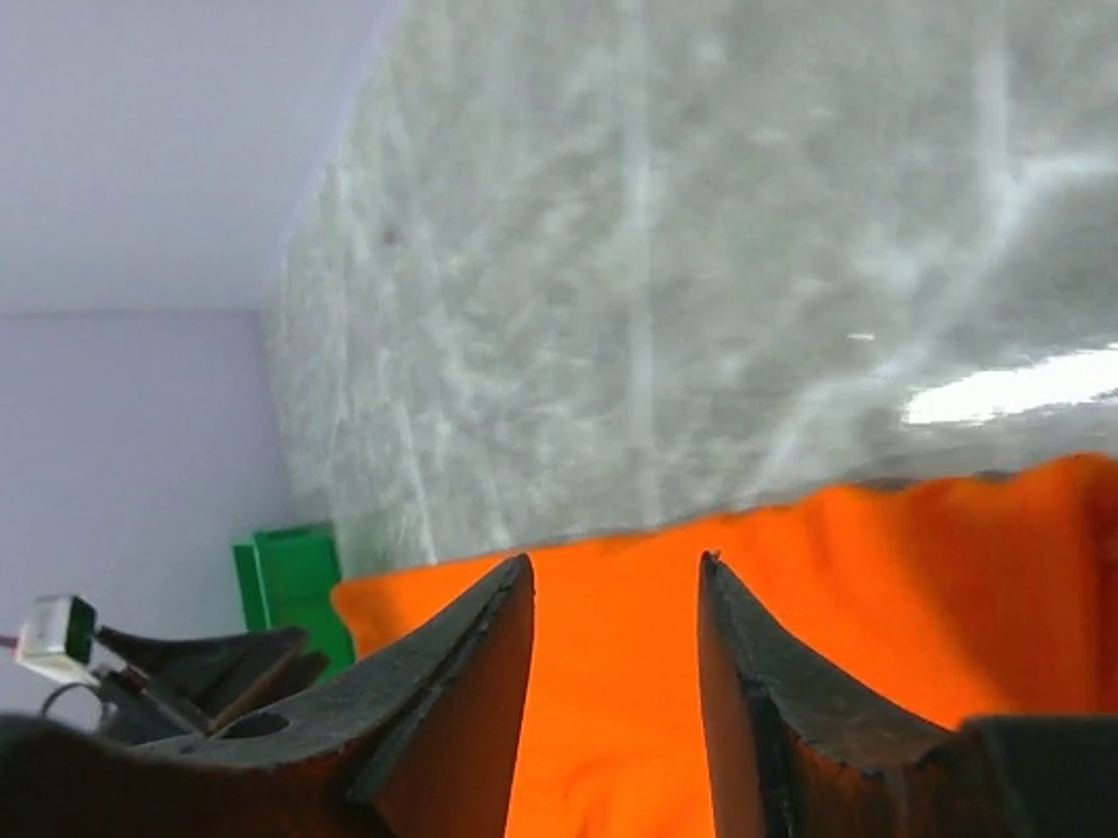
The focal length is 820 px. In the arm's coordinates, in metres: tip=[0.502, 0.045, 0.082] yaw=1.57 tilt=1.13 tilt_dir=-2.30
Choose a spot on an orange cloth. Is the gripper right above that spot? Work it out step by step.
Orange cloth: pixel (966, 595)
Where the gripper would land: (830, 531)
Offset right in the picture ≈ 0.035 m
Offset up in the picture ≈ -0.003 m
Picture right, in the arm's axes = (cos(yaw), sin(yaw)) = (cos(1.57), sin(1.57)) = (0.001, 1.000)
Picture up, in the arm's axes = (-sin(yaw), cos(yaw)) = (-1.000, 0.001)
Move = offset right · picture right + offset up · picture up = 0.035 · (0.001, 1.000) + (-0.003) · (-1.000, 0.001) = (0.003, 0.035) m
New position = tip + move = (0.502, 0.045) + (0.003, 0.035) = (0.505, 0.080) m
Distance to move = √(0.003² + 0.035²) = 0.035 m
Lined up (within 0.02 m)? 0.035 ≥ 0.02, so no
